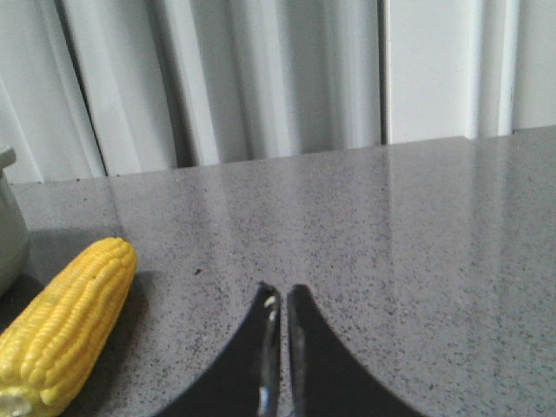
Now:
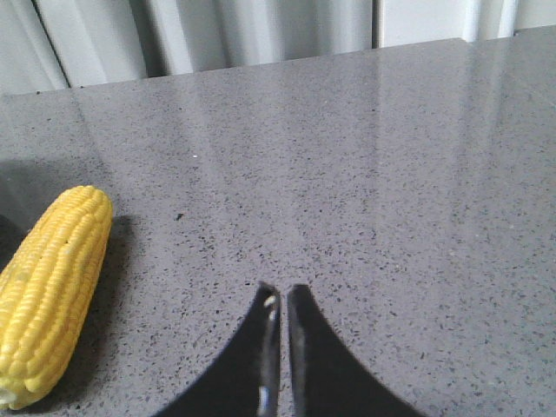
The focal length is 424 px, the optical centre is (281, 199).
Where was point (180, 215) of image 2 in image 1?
[198, 270]
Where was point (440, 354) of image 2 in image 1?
[448, 386]
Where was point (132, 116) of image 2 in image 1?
[161, 196]
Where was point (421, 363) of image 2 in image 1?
[430, 393]
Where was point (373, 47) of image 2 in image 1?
[383, 144]
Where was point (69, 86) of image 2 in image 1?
[107, 175]
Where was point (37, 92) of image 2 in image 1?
[77, 179]
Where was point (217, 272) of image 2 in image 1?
[231, 316]
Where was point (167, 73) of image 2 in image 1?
[195, 164]
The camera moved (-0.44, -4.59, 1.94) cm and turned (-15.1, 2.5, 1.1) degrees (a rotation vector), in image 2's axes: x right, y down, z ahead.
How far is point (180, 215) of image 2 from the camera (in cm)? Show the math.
Match in image 1: (198, 270)
Lens distortion: small
Without the rotation = (198, 270) rotated by (15.1, -2.5, -1.1) degrees = (180, 159)
Parallax in y = 159 - 215 = -56 px
Pixels from centre = 159 - 199 = -40 px
Depth = (focal length × move down - pixels from centre × move ahead) / parallax = (424 × (-4.59) - (-40) × 1.94) / (-56) = (-1946.16 - (-77.6)) / (-56) = -1868.56 / (-56) = 33.4 cm
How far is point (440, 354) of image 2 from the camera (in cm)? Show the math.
Match in image 1: (448, 386)
Lens distortion: small
Without the rotation = (448, 386) rotated by (15.1, -2.5, -1.1) degrees = (418, 259)
Parallax in y = 259 - 354 = -95 px
Pixels from centre = 259 - 199 = 60 px
Depth = (focal length × move down - pixels from centre × move ahead) / parallax = (424 × (-4.59) - 60 × 1.94) / (-95) = (-1946.16 - 116.4) / (-95) = -2062.56 / (-95) = 21.7 cm
